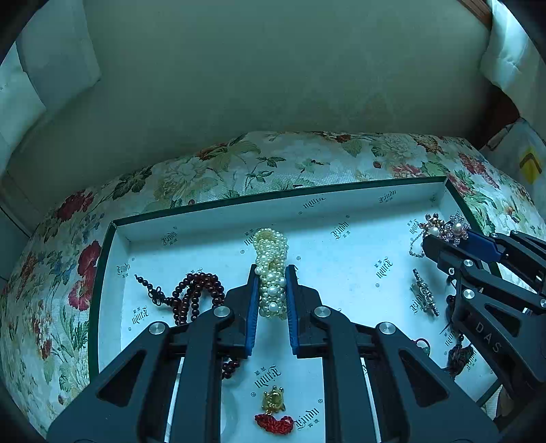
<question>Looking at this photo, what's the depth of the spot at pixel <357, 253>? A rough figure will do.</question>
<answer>The camera sees the spot at pixel <357, 253> at a depth of 16 centimeters.</answer>
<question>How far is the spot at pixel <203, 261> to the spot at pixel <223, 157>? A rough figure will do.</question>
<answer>The direct distance between the spot at pixel <203, 261> and the spot at pixel <223, 157> works out to 13 centimeters.</answer>
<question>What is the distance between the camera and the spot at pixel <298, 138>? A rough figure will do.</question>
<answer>The camera sees the spot at pixel <298, 138> at a depth of 26 centimeters.</answer>
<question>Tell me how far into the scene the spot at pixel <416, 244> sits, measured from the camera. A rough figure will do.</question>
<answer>The range from the camera to the spot at pixel <416, 244> is 16 centimeters.</answer>
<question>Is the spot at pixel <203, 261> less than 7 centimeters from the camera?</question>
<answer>no</answer>
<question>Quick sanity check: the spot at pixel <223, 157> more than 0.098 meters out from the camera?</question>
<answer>yes</answer>
